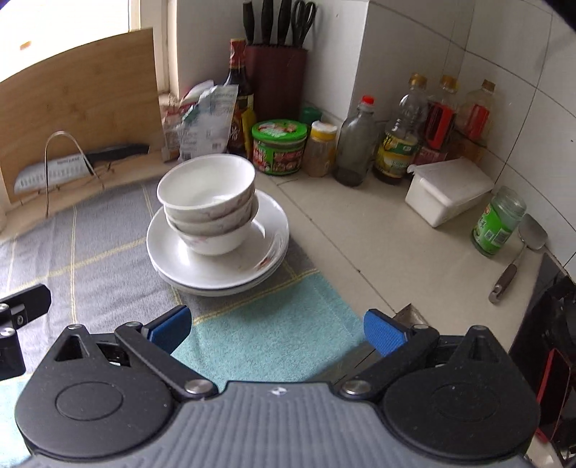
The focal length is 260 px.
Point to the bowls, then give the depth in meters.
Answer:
(209, 205), 0.253 meters

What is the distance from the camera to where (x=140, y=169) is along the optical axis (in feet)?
1.63

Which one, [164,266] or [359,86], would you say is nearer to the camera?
[164,266]

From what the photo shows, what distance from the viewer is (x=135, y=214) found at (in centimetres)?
40.2

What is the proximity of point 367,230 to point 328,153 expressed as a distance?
0.17 metres

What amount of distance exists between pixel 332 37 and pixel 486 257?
523mm

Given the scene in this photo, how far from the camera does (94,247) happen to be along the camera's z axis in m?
0.35

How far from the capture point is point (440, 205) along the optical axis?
40.8cm

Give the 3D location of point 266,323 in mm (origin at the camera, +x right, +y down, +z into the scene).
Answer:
(-13, 88, 298)

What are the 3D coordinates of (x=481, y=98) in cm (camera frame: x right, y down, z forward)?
(50.1, -36.5, 44.0)

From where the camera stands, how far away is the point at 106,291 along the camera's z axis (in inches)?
11.77

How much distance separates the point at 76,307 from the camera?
10.88 inches

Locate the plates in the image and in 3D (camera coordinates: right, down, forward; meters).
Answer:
(216, 266), at (-0.077, 0.025, 0.328)

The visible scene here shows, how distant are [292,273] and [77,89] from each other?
501 mm

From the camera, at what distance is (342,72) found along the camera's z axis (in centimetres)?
41.6

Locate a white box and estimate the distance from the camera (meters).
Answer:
(446,191), 0.399 meters

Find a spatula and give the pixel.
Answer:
(518,252)

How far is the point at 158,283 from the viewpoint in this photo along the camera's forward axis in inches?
12.61

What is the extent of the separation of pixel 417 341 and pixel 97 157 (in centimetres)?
52.6

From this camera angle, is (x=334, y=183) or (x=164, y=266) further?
(x=334, y=183)

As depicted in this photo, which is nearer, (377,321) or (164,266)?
(377,321)
